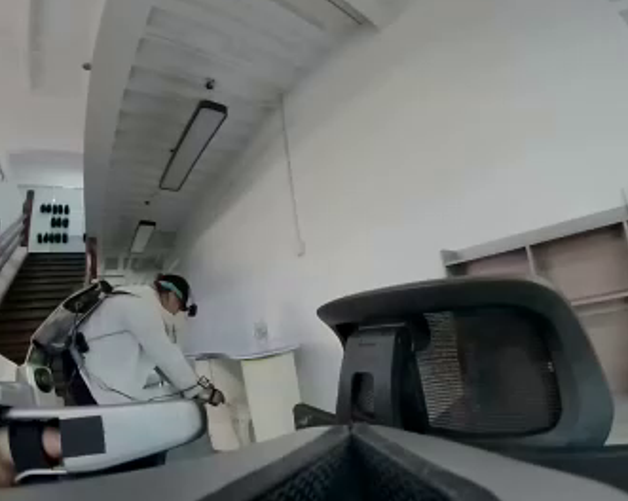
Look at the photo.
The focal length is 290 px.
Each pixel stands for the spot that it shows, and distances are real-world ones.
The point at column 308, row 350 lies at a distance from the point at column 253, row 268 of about 0.85m.
